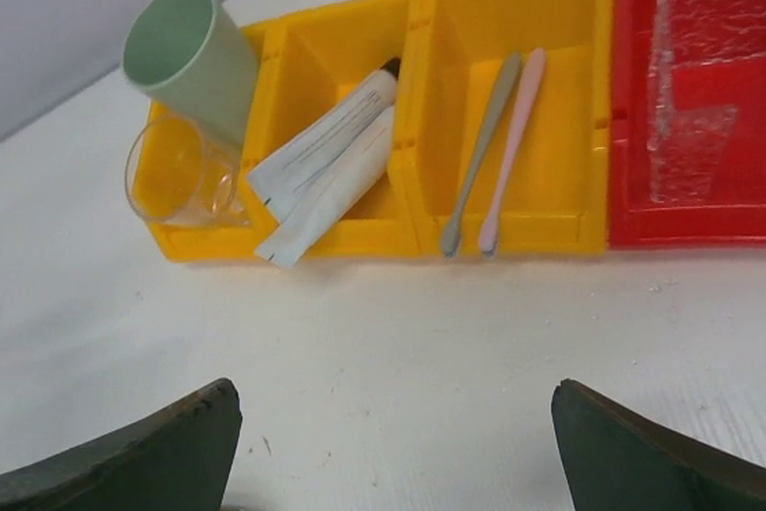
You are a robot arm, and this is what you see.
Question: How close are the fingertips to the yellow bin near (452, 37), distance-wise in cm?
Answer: 32 centimeters.

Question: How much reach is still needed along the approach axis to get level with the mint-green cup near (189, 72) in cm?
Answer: 27 centimeters.

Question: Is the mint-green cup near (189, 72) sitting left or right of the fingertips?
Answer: Left.

